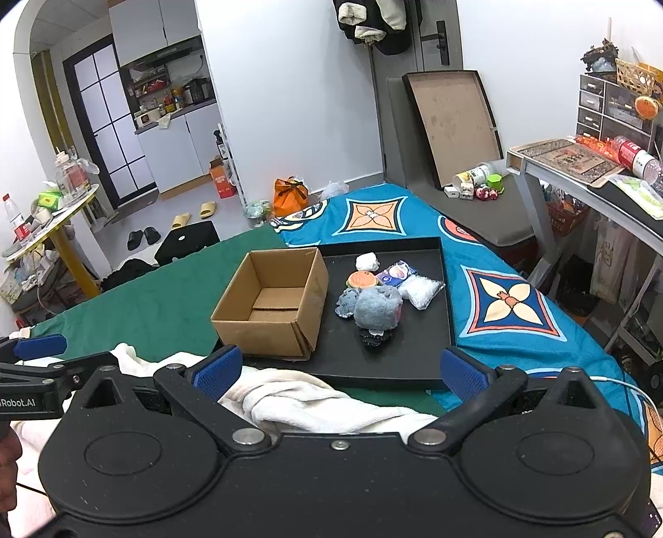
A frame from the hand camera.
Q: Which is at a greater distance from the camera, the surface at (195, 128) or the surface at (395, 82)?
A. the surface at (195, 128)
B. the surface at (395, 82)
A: A
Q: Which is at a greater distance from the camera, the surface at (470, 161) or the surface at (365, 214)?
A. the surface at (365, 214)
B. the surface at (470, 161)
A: B
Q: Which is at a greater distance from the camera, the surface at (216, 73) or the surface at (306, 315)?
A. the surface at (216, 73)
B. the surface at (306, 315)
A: A
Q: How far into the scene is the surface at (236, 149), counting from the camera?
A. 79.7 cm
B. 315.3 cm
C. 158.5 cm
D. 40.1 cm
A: C
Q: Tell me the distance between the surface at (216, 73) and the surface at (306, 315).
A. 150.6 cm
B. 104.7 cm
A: A
